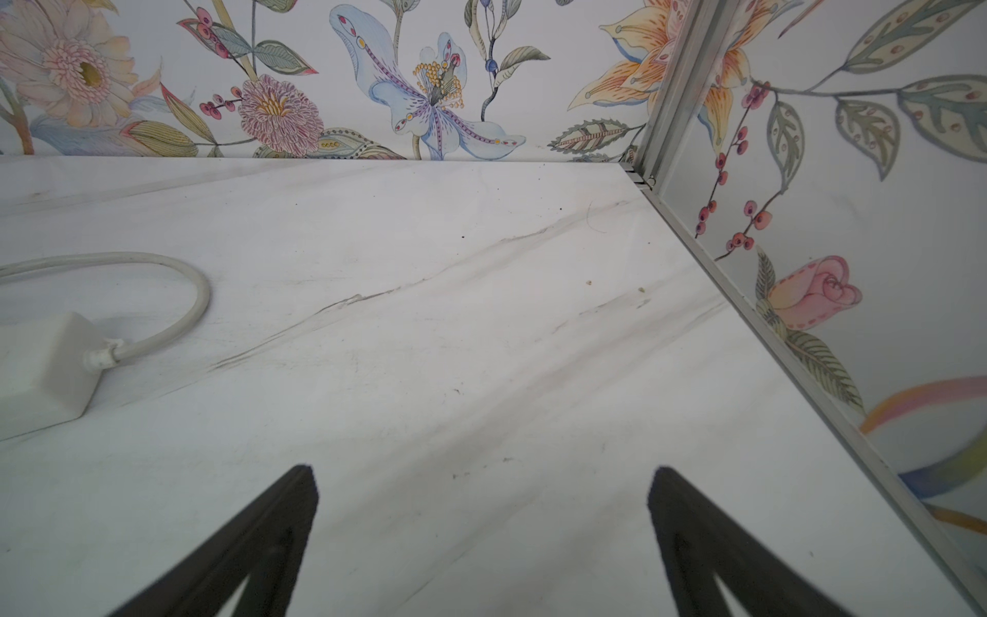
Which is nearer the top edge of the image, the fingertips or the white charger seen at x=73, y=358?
The white charger seen at x=73, y=358

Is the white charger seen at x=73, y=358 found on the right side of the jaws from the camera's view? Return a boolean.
False

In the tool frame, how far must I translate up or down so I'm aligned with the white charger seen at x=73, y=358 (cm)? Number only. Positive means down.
2.2

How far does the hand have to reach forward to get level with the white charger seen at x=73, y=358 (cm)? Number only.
8.4

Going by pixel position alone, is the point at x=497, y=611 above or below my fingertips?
Below

